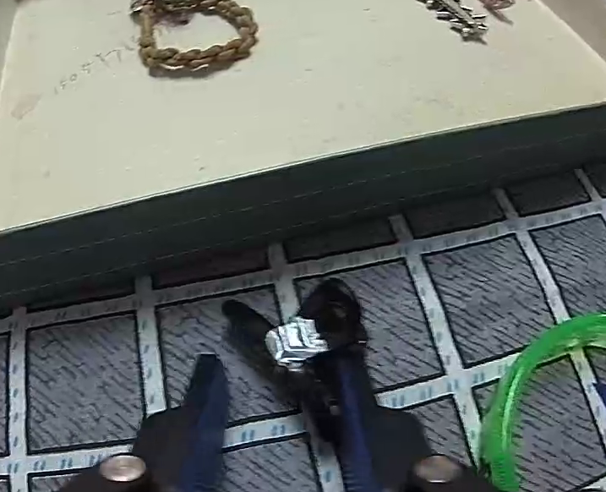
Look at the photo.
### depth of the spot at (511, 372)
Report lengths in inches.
4.9in

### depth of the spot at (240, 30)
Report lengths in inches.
8.0in

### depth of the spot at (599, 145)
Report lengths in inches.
6.7in

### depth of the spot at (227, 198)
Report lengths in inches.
5.0in

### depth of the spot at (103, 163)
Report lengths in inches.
6.6in

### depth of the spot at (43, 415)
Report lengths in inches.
4.8in

